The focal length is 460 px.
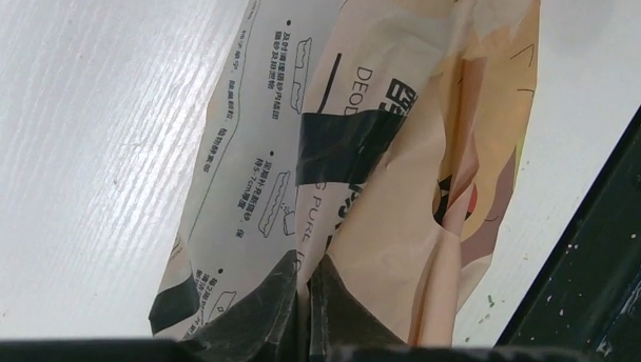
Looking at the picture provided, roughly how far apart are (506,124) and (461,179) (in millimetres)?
27

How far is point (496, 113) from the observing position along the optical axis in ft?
0.571

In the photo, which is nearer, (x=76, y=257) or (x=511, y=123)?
(x=511, y=123)

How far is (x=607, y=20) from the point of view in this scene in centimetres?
26.8

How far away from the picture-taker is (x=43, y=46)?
0.732ft

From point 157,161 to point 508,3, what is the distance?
0.177 m

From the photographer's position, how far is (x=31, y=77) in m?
0.224

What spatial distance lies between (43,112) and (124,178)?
0.049m

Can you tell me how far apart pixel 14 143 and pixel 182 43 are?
0.097m

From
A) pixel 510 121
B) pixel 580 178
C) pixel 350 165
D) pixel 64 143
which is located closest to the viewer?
pixel 350 165

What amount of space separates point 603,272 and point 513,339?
7.4cm

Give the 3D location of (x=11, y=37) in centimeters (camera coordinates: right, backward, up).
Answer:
(-14.6, -22.0, 6.8)

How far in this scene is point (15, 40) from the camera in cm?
22.1

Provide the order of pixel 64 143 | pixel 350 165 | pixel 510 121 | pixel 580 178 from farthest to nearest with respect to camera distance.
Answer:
pixel 580 178
pixel 64 143
pixel 510 121
pixel 350 165

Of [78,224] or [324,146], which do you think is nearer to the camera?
[324,146]

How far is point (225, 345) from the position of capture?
0.073 m

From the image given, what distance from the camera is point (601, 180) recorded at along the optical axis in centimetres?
28.4

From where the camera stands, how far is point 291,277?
0.377 ft

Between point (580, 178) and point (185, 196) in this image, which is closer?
point (185, 196)

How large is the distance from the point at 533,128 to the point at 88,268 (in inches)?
10.40

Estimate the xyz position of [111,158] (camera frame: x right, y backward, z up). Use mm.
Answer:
(-107, -236, 11)

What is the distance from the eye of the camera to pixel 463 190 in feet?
0.579

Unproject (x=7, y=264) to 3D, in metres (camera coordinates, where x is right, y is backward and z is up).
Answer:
(-0.162, -0.235, -0.043)
